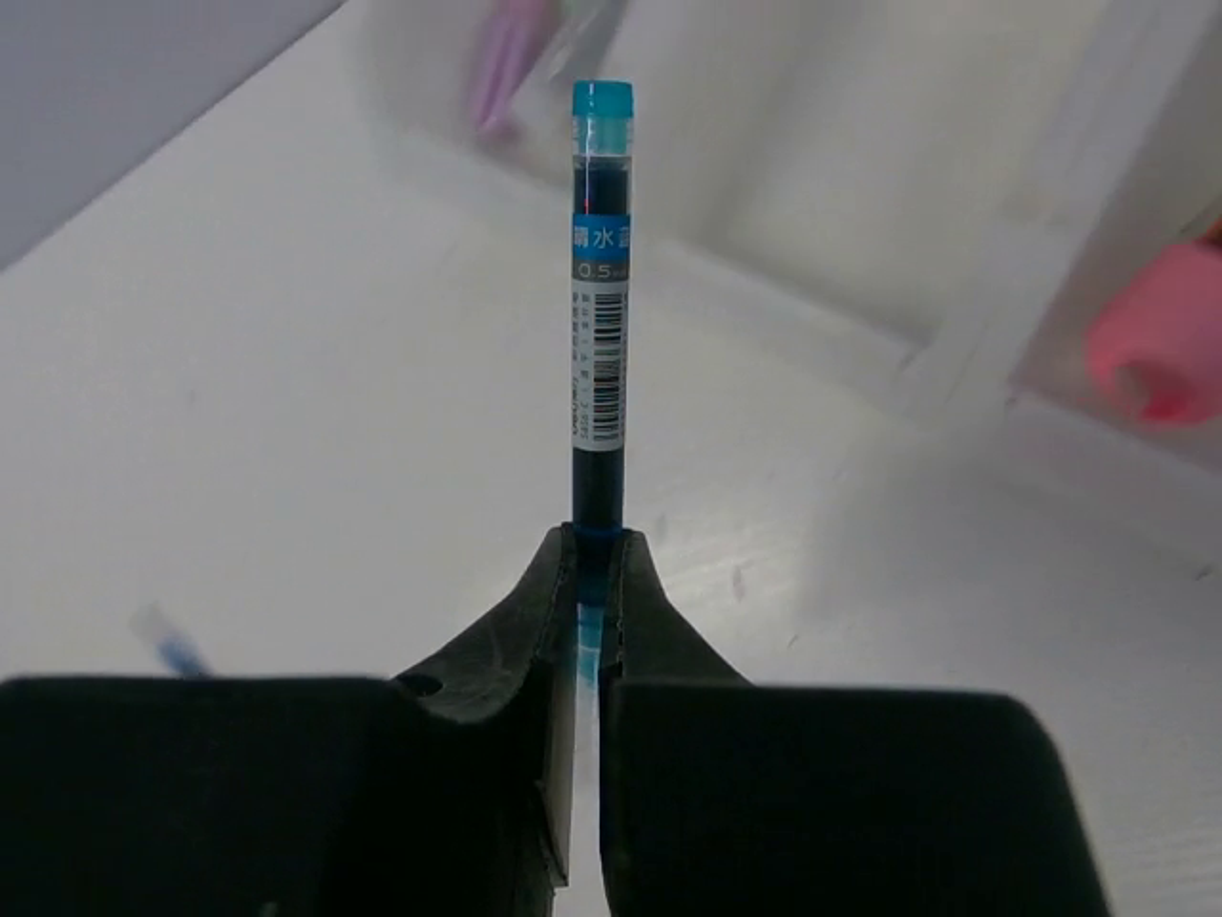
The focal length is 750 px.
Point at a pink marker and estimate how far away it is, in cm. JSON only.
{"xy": [1156, 354], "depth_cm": 19.9}
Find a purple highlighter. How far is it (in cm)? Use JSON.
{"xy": [506, 67], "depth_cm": 30.7}
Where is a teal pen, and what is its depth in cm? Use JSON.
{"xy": [598, 325], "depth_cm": 12.7}
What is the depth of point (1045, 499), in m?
0.24
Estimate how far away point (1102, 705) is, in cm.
23.5
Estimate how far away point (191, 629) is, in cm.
39.9
